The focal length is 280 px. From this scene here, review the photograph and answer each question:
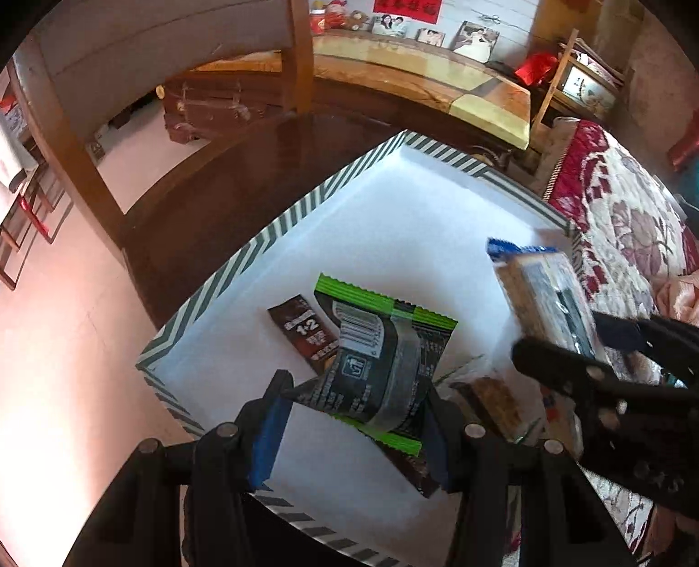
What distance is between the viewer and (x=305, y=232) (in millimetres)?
215

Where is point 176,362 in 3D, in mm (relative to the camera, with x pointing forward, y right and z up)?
(146, -109, -47)

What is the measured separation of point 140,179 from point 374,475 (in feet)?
4.56

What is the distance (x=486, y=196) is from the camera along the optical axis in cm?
26.6

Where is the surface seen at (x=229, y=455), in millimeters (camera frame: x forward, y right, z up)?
(60, -33, -46)

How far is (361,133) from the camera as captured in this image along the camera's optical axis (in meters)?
0.33

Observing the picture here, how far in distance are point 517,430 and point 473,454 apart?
9.4cm

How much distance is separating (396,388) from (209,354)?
12.6cm

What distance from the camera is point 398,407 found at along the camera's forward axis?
8.8 cm

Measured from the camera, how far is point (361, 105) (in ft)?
1.80

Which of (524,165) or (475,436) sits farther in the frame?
(524,165)

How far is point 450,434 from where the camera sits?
0.07 meters

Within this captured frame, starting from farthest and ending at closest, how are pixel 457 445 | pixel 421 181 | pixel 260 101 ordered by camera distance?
pixel 260 101 > pixel 421 181 > pixel 457 445

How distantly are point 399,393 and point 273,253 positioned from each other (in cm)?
14.0

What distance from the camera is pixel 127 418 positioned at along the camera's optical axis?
489 millimetres

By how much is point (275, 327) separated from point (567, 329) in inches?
6.58

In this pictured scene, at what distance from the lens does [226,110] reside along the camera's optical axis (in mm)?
767

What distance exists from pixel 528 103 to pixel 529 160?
58.7 cm

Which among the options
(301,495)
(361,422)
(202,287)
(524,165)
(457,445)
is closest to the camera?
(457,445)

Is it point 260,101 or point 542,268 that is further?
point 260,101

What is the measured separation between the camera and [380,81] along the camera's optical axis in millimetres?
462

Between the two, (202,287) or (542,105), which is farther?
(542,105)

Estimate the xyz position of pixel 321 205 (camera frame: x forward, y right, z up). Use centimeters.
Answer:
(21.9, -2.2, 6.3)
